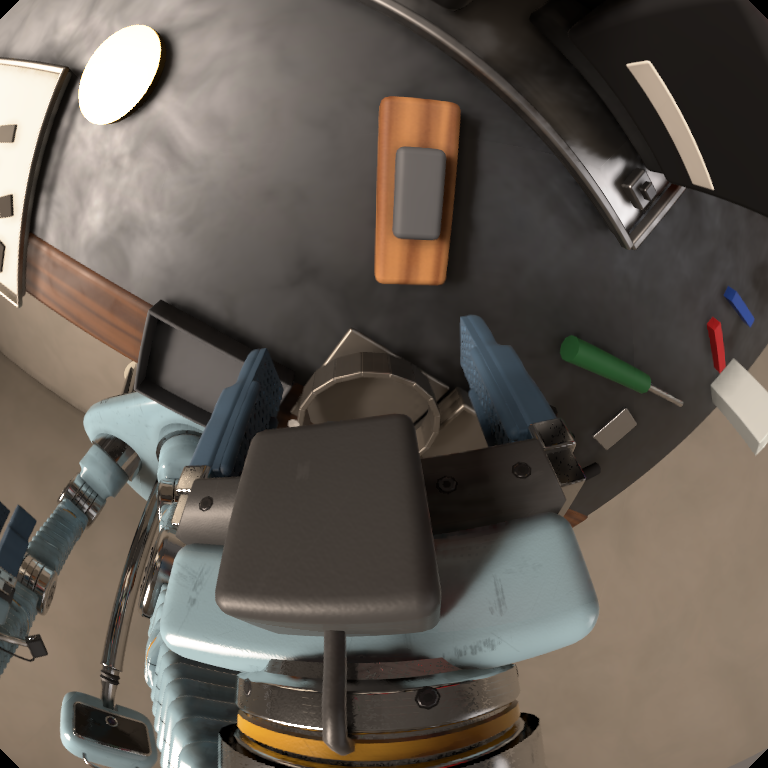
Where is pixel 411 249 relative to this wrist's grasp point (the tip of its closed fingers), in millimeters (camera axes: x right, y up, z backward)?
(27, 74, -39)

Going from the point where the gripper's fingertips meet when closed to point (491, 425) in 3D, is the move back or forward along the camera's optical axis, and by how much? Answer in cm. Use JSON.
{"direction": "back", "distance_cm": 3.9}

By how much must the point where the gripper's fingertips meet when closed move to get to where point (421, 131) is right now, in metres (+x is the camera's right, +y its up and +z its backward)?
(0.032, 0.136, 0.009)

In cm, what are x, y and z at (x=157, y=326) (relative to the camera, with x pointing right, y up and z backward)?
(-20.0, 5.1, -23.0)

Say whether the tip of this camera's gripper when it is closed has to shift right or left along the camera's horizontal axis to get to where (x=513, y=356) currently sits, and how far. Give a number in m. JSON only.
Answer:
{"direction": "right", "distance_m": 0.059}

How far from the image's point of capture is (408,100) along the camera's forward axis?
136 millimetres

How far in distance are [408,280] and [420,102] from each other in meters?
0.121

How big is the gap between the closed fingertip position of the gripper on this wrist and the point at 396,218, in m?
0.089

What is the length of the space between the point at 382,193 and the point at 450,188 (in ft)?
0.141

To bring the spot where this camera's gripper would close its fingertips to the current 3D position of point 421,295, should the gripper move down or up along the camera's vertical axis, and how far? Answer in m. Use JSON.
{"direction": "up", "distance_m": 0.054}

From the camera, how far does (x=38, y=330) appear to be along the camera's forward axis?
2.864 feet

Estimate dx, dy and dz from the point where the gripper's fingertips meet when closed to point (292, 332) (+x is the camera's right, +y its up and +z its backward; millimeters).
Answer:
(-66, 28, -95)

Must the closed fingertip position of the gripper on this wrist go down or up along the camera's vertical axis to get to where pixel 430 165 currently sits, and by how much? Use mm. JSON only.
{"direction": "up", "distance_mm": 112}

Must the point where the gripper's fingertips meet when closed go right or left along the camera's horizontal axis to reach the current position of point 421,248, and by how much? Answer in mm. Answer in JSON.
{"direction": "right", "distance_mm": 34}

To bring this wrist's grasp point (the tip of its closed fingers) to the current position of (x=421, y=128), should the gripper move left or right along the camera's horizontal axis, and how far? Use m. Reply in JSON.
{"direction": "right", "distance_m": 0.031}

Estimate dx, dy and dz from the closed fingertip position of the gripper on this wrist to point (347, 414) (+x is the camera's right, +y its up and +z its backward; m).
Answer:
(-0.026, -0.044, -0.145)

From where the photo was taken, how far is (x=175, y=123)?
0.449 feet

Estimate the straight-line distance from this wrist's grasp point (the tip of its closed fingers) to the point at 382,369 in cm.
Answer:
7.6

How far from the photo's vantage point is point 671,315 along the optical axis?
256 millimetres

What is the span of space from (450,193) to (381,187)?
44 millimetres
